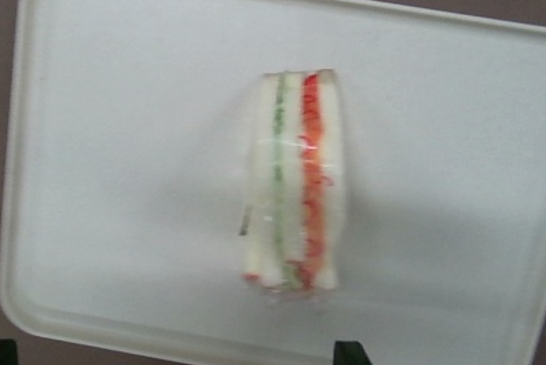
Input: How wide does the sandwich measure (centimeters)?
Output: 6.3 centimetres
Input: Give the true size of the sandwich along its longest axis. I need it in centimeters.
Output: 14.6 centimetres
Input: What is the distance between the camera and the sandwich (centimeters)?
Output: 33.9 centimetres
